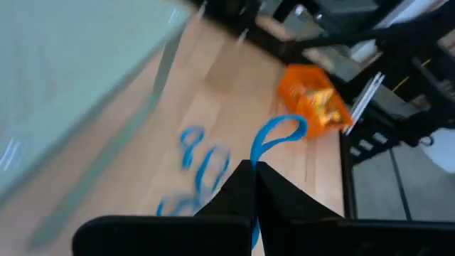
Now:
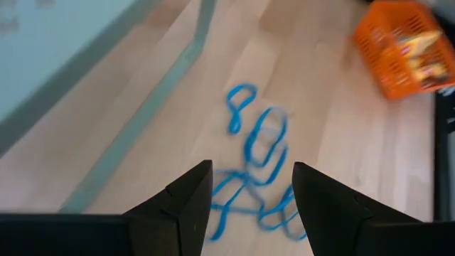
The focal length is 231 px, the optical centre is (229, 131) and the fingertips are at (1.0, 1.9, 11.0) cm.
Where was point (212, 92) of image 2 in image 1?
[167, 135]
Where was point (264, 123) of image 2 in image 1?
[211, 158]
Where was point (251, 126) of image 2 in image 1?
[200, 162]
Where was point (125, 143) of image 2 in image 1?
[90, 179]
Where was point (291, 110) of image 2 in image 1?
[232, 148]
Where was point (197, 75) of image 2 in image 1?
[154, 121]
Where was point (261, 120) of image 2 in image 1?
[208, 156]
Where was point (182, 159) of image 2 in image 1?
[142, 192]
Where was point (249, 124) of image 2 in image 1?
[199, 160]
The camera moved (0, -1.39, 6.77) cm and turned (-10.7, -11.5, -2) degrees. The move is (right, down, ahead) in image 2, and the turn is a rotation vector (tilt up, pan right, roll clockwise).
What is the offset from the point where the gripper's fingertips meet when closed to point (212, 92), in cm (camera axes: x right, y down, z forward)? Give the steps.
Match in image 1: (167, 135)
Lens distortion: small
With the camera's turn undone = (167, 135) rotated by (10.7, 11.5, 2) degrees = (215, 91)
Parallax in x = 215 - 212 = 3 px, too small to triangulate
Estimated depth: about 28.0 cm
Right of the camera = (x - centre x) * depth / focal length = (212 - 229) * 28.0 / 231 = -2.1 cm
Down from the camera = (y - centre y) * depth / focal length = (92 - 131) * 28.0 / 231 = -4.7 cm
From the fingertips = (right, down, depth) - fingertips = (-2.1, -4.7, 28.0) - (1.0, 1.9, 11.0) = (-3.1, -6.6, 17.0) cm
Between the fingers? no
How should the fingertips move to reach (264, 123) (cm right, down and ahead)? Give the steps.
Match in image 1: (211, 158)
Lens distortion: small
With the camera's turn undone = (211, 158) rotated by (10.7, 11.5, 2) degrees = (257, 115)
Parallax in y = 115 - 123 = -8 px, too small to triangulate
Estimated depth: about 28.6 cm
Right of the camera = (x - centre x) * depth / focal length = (264 - 229) * 28.6 / 231 = 4.3 cm
Down from the camera = (y - centre y) * depth / focal length = (123 - 131) * 28.6 / 231 = -1.0 cm
From the fingertips = (right, down, depth) - fingertips = (4.3, -1.0, 28.6) - (1.0, 1.9, 11.0) = (3.3, -2.9, 17.6) cm
Between the fingers? no
